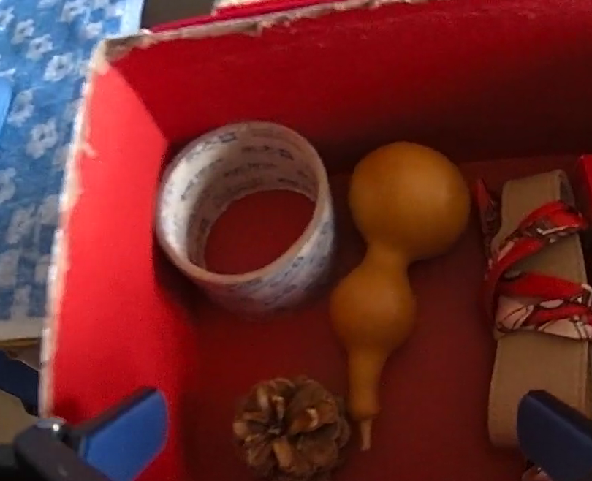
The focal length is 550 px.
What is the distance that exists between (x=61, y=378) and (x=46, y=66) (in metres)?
0.358

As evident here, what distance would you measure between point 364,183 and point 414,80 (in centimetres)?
5.1

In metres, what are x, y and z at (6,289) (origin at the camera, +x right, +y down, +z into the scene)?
(-0.195, 0.031, 0.327)

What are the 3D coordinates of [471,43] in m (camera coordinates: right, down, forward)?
(0.070, -0.081, 0.201)

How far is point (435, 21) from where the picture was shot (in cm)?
19.1

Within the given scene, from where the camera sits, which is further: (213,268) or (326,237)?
(213,268)

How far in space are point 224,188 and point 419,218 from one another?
0.359ft

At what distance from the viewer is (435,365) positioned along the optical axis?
24.0 cm

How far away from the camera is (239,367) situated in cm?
25.9

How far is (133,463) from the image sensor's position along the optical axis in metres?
0.114

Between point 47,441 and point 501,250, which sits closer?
point 47,441

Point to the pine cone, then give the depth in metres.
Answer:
[292,433], 0.208 metres

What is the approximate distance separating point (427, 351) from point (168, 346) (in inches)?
4.66

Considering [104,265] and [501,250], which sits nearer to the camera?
[104,265]

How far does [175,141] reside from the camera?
26.1 cm

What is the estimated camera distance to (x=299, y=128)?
254mm

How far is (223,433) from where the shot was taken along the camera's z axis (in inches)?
9.76

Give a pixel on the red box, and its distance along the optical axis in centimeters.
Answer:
(477,68), 21.4 centimeters

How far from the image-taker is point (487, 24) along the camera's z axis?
19.1 cm
